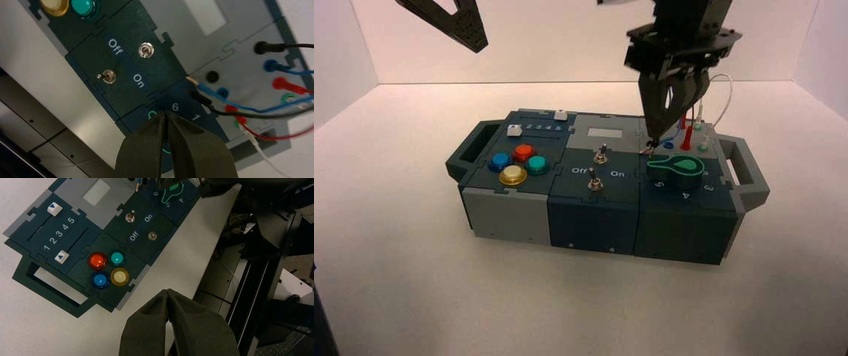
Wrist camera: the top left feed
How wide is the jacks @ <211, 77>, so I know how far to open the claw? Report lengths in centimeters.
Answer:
Somewhere near 1.4 cm.
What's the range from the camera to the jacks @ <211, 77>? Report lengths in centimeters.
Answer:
Its depth is about 17.5 cm.
